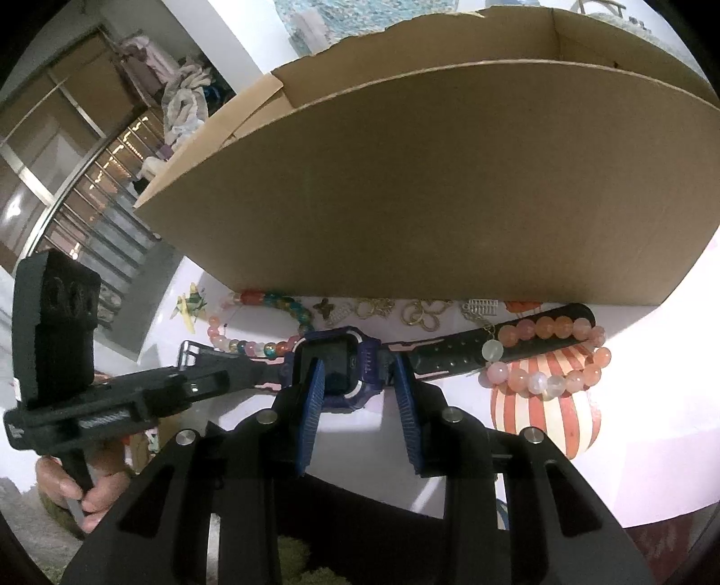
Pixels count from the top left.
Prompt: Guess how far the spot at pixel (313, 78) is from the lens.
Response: roughly 21 cm

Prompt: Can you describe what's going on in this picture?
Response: A black gripper is reaching toward a white surface decorated with colorful printed pictures, where a dark watch lies between two beaded bracelets. A large open cardboard box stands just behind them. On the left, a hand is visible near another black device, with a metal railing and some hanging fabric in the background.

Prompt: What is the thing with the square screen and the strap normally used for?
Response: It looks like a smartwatch, which is worn on the wrist to tell the time and show information.

